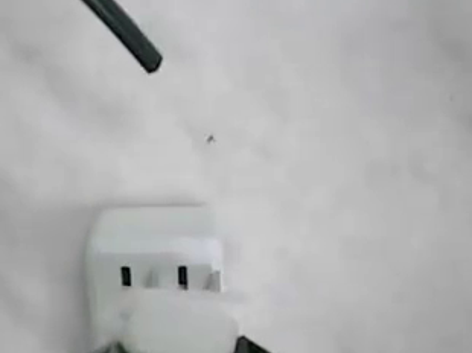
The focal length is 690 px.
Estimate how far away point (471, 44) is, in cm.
14.4
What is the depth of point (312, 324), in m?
0.176
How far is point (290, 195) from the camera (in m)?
0.160
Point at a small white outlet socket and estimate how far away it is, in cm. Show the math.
Pixel: (143, 248)
Endpoints: (87, 279), (222, 264)
Apparent size = sqrt((222 - 87)^2 + (279 - 264)^2) = 136 px
True size ≈ 3.3 cm
Depth = focal length * true size / apparent size = 690 * 3.3 / 136 = 16.7 cm
